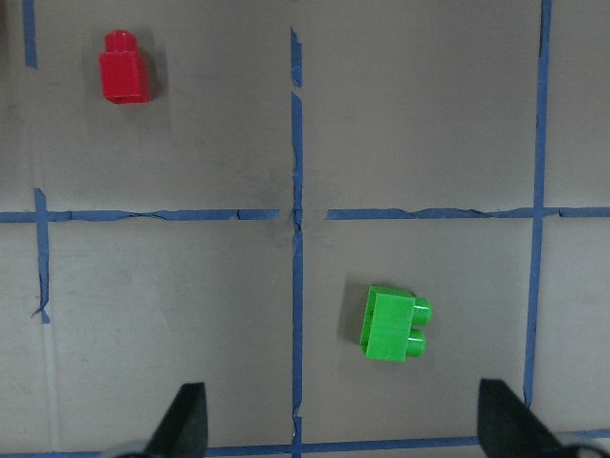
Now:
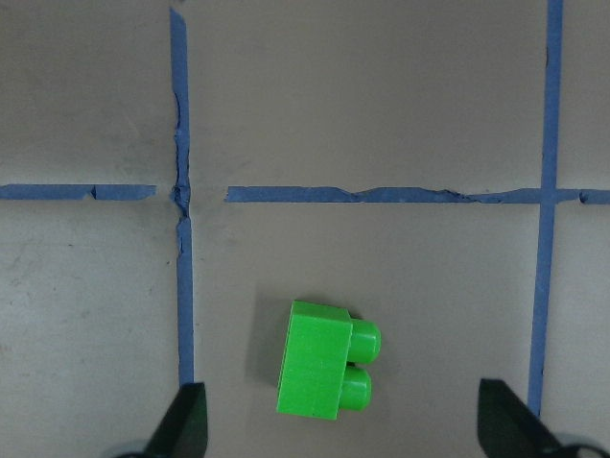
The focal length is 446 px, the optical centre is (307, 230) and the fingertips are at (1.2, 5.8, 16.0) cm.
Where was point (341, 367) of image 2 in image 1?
[408, 328]
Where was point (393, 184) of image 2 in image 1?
[437, 206]
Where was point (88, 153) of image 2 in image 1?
[234, 188]
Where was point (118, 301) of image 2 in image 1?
[253, 288]
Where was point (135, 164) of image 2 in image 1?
[266, 195]
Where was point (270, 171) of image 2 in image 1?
[356, 198]
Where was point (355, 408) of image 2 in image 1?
[414, 355]
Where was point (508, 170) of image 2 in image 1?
[512, 195]
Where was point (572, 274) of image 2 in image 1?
[554, 263]
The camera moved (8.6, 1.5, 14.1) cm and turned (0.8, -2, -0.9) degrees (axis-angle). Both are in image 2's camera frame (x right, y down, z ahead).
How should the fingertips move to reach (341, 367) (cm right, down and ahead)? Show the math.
In image 1: (408, 328)
Lens distortion: small
Corrected for the turn = (408, 328) rotated by (-0.8, 2, 0.9) degrees = (423, 337)
Shift in x = 423 - 341 = 82 px
Pixels from centre = 423 - 307 = 116 px
Depth = (focal length * move right - pixels from centre * move ahead) / shift = (446 * 8.6 - 116 * 14.1) / 82 = (3835.6 - 1635.6) / 82 = 2200 / 82 = 26.8 cm
Right of the camera = (x - centre x) * depth / focal length = (341 - 307) * 26.8 / 446 = 2.0 cm
Down from the camera = (y - centre y) * depth / focal length = (367 - 230) * 26.8 / 446 = 8.2 cm
From the fingertips = (right, down, depth) - fingertips = (2.0, 8.2, 26.8) - (1.2, 5.8, 16.0) = (0.8, 2.4, 10.8) cm
Between the fingers? no
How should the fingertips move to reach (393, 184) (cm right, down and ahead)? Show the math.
In image 1: (437, 206)
Lens distortion: small
Corrected for the turn = (437, 206) rotated by (-0.8, 2, 0.9) degrees = (454, 214)
Shift in x = 454 - 393 = 61 px
Pixels from centre = 454 - 307 = 147 px
Depth = (focal length * move right - pixels from centre * move ahead) / shift = (446 * 8.6 - 147 * 14.1) / 61 = (3835.6 - 2072.7) / 61 = 1762.9 / 61 = 28.9 cm
Right of the camera = (x - centre x) * depth / focal length = (393 - 307) * 28.9 / 446 = 5.6 cm
Down from the camera = (y - centre y) * depth / focal length = (184 - 230) * 28.9 / 446 = -3.0 cm
From the fingertips = (right, down, depth) - fingertips = (5.6, -3.0, 28.9) - (1.2, 5.8, 16.0) = (4.4, -8.8, 12.9) cm
Between the fingers? no
